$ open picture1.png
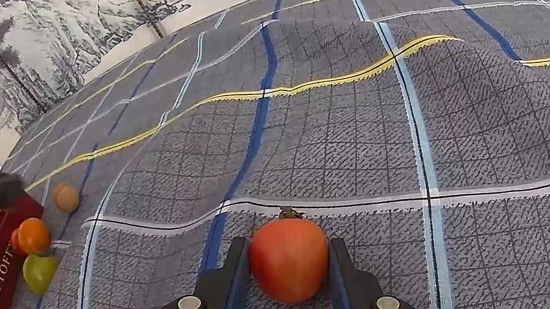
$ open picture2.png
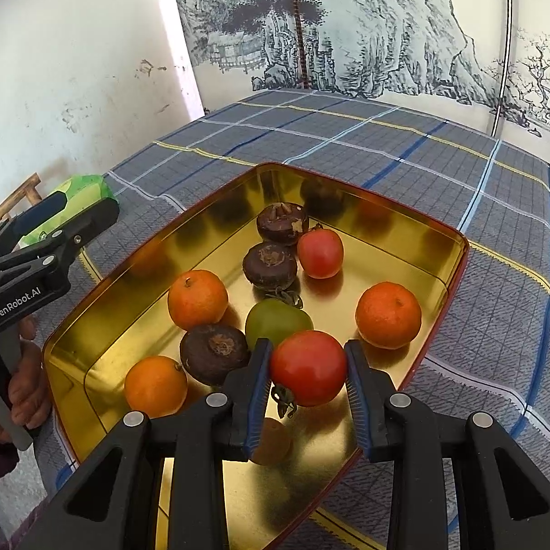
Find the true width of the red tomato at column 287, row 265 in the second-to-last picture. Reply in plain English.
The true width of the red tomato at column 287, row 265 in the second-to-last picture is 3.2 cm.

